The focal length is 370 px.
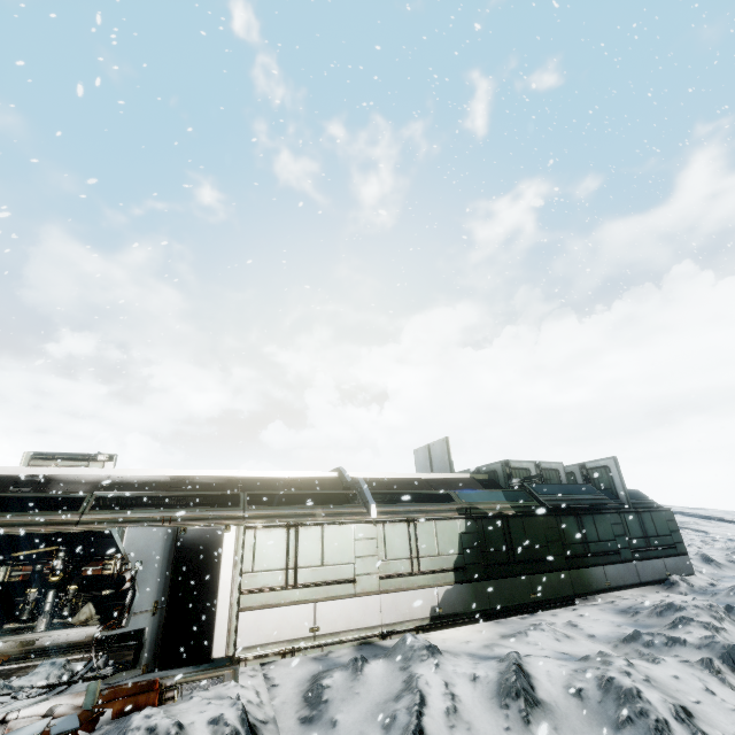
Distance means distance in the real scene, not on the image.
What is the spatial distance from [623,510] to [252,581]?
1449 cm

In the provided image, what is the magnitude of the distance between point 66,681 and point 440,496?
14.5m

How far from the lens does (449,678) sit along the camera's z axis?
6.78 m

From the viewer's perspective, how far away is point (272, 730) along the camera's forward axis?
6.19 meters

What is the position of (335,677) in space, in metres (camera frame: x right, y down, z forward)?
(-0.61, 5.95, 7.07)

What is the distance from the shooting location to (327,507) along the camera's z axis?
1088cm

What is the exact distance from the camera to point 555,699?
20.9 feet

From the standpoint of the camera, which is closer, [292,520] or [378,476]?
[292,520]

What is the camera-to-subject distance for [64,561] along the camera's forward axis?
501 inches

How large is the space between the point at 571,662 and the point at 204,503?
1220cm

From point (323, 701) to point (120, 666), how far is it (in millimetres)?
4688

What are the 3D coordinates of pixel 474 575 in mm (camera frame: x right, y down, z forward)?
(3271, 6350, 11195)

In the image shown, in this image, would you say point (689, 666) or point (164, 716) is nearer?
point (164, 716)

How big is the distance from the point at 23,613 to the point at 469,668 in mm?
13976

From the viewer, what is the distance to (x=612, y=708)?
19.9 feet

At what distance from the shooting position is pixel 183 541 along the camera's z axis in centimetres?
871

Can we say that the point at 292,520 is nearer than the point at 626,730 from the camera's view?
No

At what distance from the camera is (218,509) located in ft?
31.9

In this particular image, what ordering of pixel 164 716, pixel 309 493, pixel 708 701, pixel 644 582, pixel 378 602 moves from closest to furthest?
pixel 164 716
pixel 708 701
pixel 378 602
pixel 309 493
pixel 644 582

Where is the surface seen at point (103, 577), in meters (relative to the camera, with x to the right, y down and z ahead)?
(-10.20, 8.11, 14.22)

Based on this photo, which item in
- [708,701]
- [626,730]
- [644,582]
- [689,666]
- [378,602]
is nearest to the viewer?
[626,730]

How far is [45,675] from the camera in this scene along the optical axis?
728cm

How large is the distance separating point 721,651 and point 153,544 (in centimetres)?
1254
